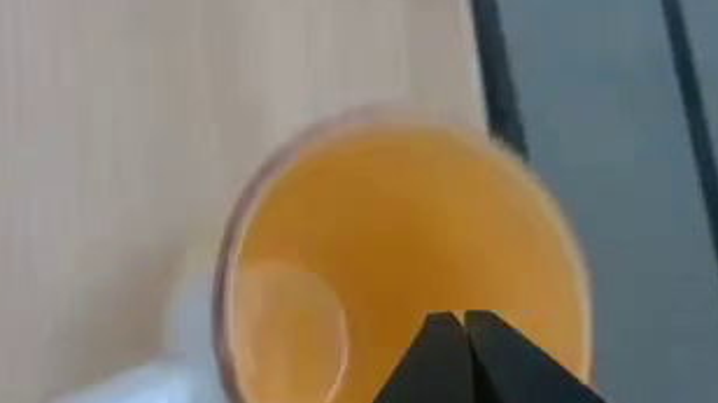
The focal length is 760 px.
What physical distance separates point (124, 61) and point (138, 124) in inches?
0.80

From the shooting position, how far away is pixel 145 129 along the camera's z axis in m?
0.232

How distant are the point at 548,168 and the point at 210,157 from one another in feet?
4.848

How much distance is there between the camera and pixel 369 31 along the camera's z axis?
0.278m

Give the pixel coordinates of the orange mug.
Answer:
(385, 292)

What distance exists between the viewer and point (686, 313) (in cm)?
172.8

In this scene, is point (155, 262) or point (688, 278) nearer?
point (155, 262)

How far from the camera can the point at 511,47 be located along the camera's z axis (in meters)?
1.682

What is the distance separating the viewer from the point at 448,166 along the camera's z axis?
174 mm

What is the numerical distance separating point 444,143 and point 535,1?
168.6 cm

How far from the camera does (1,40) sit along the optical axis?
0.722 feet

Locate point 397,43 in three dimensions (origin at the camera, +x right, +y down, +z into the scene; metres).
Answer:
(0.014, -0.059, 0.282)

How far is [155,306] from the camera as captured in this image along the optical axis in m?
0.221

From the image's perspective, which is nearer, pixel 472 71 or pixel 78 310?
pixel 78 310

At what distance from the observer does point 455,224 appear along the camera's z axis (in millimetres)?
184

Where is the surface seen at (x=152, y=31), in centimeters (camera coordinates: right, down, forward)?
(-6.5, -5.4, 24.1)

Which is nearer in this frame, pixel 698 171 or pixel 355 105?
pixel 355 105
